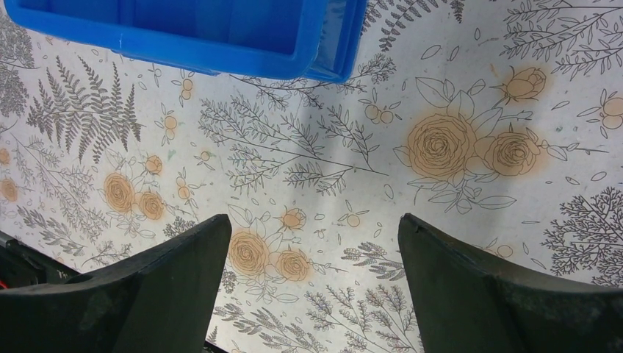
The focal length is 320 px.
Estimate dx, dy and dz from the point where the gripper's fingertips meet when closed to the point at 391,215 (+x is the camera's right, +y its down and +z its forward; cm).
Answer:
(5.4, 0.6, 6.9)

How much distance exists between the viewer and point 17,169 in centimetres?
35.1

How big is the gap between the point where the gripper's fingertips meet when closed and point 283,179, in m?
0.10

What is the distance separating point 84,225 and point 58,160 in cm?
7.2

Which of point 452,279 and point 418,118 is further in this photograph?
point 418,118

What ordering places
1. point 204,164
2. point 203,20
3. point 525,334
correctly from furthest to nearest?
point 204,164 > point 203,20 > point 525,334

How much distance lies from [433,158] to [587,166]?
8.2cm

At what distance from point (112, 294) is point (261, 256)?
0.662 feet

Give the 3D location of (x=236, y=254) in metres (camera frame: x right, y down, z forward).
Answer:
(-0.066, 0.063, 0.270)

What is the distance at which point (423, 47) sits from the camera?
0.630 feet

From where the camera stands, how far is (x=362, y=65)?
20.6cm

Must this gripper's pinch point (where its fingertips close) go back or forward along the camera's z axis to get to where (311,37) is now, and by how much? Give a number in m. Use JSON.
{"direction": "back", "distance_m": 0.019}

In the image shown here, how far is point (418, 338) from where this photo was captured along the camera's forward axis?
0.23m

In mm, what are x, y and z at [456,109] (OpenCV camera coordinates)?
(86, -43, 193)

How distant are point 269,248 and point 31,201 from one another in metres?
0.30

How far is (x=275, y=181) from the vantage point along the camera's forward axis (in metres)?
0.24

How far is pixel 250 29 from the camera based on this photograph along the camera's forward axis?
223 mm

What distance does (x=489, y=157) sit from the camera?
19.1 centimetres

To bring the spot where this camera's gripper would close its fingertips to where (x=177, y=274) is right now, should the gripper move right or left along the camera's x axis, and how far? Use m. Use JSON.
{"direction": "left", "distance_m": 0.040}

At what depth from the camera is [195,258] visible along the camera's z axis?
0.11 meters

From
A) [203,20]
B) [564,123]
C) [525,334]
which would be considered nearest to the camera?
[525,334]

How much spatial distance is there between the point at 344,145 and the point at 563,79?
129 millimetres

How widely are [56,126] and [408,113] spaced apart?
339 millimetres

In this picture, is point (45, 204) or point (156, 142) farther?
point (45, 204)

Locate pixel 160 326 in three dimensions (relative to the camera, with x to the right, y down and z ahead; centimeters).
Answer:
(-4.1, 3.9, 8.3)

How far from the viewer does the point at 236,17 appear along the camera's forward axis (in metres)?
0.23

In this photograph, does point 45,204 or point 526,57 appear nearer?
point 526,57
